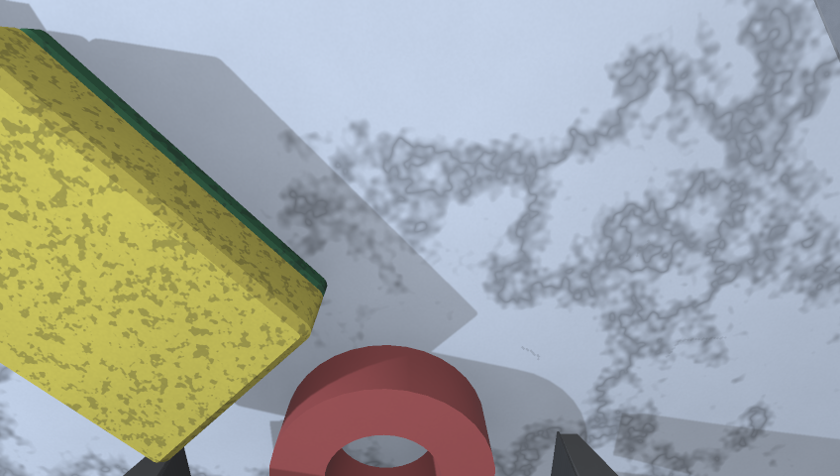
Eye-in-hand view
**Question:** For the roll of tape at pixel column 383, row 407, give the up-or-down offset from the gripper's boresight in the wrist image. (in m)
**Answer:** 0.022 up

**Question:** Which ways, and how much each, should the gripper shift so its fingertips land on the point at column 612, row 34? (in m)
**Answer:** 0.057 right / 0.110 up / 0.015 forward

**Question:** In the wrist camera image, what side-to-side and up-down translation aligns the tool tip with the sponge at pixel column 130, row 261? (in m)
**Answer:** 0.046 left / 0.066 up

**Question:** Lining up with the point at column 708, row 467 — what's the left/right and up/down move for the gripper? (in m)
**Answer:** 0.110 right / 0.022 down

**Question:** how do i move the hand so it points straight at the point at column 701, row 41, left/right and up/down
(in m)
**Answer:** 0.078 right / 0.108 up

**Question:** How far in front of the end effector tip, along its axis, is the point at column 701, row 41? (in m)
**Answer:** 0.015

